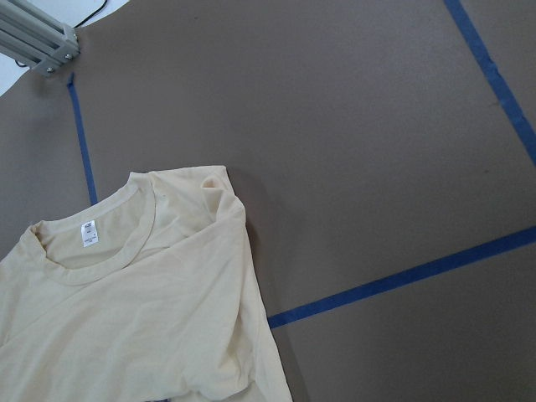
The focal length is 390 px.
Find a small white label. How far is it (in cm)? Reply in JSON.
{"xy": [90, 238], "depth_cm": 42.5}
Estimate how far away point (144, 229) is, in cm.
39.4
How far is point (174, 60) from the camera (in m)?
0.419
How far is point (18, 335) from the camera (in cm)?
44.1
